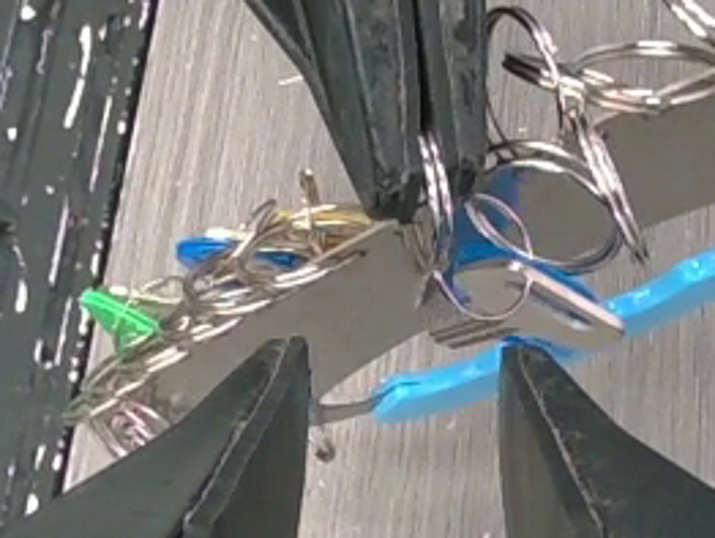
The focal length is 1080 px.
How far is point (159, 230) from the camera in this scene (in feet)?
1.575

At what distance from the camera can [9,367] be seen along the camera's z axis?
0.472 m

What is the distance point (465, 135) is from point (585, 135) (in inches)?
0.85

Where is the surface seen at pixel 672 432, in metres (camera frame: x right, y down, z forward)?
(0.132, 0.068, 0.444)

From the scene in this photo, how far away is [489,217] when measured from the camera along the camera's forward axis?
0.149 metres

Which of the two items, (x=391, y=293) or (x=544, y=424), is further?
(x=391, y=293)

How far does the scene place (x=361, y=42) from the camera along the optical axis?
0.428 feet

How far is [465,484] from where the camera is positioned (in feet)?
1.464

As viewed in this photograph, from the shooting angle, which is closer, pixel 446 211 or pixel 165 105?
pixel 446 211

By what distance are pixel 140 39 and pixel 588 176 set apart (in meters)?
0.390

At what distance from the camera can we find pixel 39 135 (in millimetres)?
493

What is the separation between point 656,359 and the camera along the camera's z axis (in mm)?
451

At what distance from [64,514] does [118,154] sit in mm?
416

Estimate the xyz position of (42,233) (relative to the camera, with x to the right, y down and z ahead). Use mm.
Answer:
(-139, -16, 483)

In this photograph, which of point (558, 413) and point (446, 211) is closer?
point (558, 413)

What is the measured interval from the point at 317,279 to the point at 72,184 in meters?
0.349

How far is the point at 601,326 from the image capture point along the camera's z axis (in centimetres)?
16.5

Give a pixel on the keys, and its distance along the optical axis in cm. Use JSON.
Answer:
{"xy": [189, 318], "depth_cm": 17.4}
